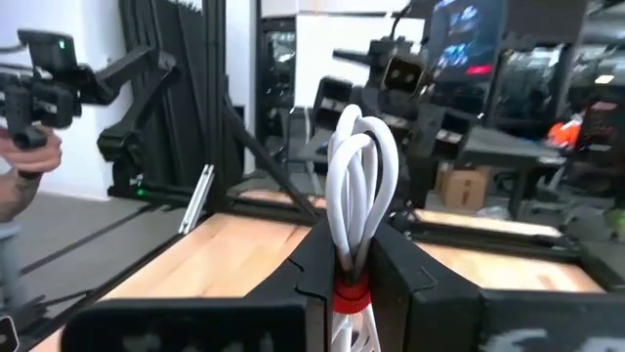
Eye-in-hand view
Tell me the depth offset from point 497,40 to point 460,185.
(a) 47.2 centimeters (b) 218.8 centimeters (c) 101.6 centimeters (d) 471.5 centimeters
(b) 218.8 centimeters

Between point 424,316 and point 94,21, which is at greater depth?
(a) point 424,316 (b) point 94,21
(b) point 94,21

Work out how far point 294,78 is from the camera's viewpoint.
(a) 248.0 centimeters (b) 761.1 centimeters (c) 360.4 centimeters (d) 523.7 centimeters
(c) 360.4 centimeters

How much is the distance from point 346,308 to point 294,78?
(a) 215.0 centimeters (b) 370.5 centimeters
(b) 370.5 centimeters

